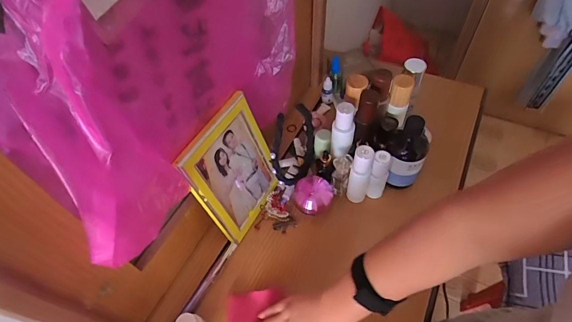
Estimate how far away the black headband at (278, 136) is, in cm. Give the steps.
Edges: (296, 105), (296, 182)
Physical span ~ 15.2 cm
Apparent span = 182 - 105 = 77 px
Focal length ~ 340 px
Depth = focal length * physical span / apparent span = 340 * 15.2 / 77 = 67.1 cm
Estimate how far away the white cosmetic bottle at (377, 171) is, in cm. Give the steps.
Edges: (384, 150), (374, 199)
Physical span ~ 9.1 cm
Apparent span = sqrt((384 - 374)**2 + (199 - 150)**2) = 50 px
Depth = focal length * physical span / apparent span = 340 * 9.1 / 50 = 61.9 cm
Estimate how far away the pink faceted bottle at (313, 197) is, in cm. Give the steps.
Edges: (292, 195), (334, 195)
Physical span ~ 8.0 cm
Apparent span = 334 - 292 = 42 px
Depth = focal length * physical span / apparent span = 340 * 8.0 / 42 = 64.8 cm
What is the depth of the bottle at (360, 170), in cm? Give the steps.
Edges: (365, 145), (353, 202)
Physical span ~ 10.7 cm
Apparent span = sqrt((365 - 353)**2 + (202 - 145)**2) = 58 px
Depth = focal length * physical span / apparent span = 340 * 10.7 / 58 = 62.7 cm
